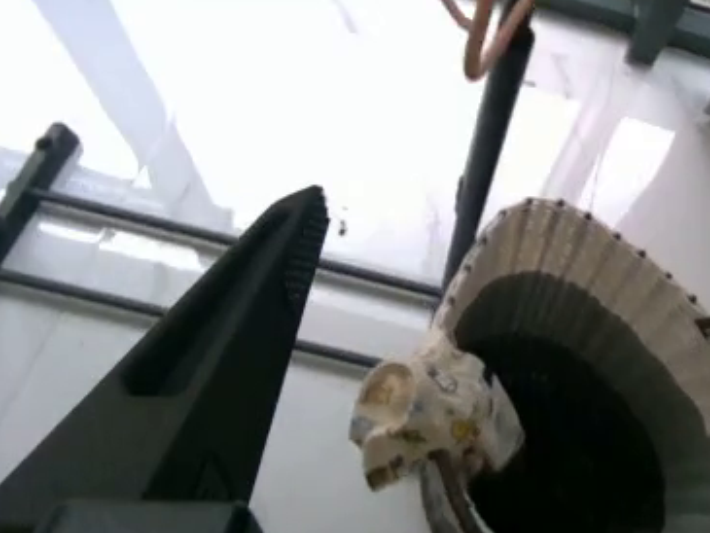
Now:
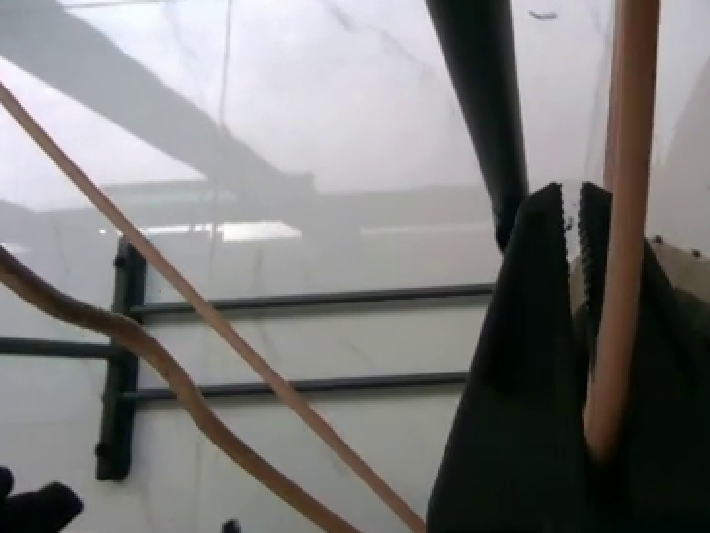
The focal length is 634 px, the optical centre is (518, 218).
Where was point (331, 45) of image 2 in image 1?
[331, 38]
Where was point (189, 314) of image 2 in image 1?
[92, 213]
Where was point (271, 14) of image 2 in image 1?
out of view
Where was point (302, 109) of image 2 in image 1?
[284, 79]
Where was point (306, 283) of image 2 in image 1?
[225, 224]
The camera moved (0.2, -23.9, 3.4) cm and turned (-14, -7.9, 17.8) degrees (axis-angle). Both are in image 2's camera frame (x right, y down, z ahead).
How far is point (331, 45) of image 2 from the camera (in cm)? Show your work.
Same point in image 1: (331, 38)
Lens distortion: small
Corrected for the turn = (331, 38) rotated by (14, 7.9, -17.8) degrees = (337, -73)
Shift in y = -73 − 45 = -118 px
Pixels from centre = -73 − 218 = -291 px
Depth = (focal length × move down − pixels from centre × move ahead) / shift = (634 × (-23.9) − (-291) × 3.4) / (-118) = (-15152.6 − (-989.4)) / (-118) = -14163.2 / (-118) = 120.0 cm
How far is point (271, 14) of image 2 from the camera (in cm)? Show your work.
Same point in image 1: out of view, so can't triangulate
Depth by eye ≈ 122.0 cm
